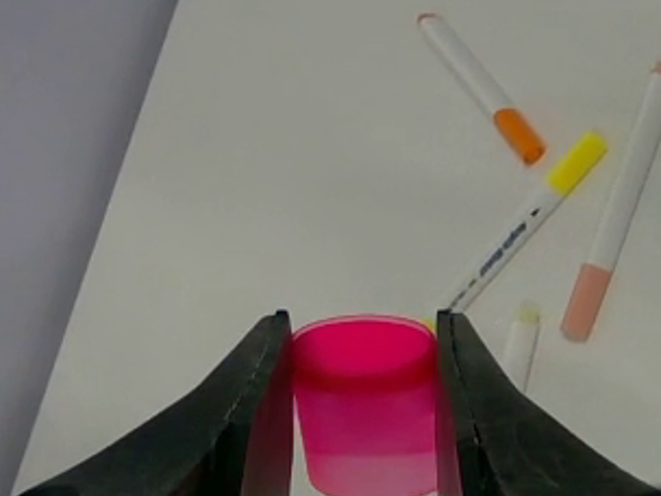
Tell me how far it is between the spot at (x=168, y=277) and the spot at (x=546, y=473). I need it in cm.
53.2 centimeters
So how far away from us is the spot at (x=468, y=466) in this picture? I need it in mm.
84 millimeters
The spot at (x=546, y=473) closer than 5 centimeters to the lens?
no
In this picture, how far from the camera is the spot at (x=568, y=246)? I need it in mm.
372 millimeters
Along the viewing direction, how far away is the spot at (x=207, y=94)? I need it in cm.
62.5 centimeters
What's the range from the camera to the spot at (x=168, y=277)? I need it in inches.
23.5 inches
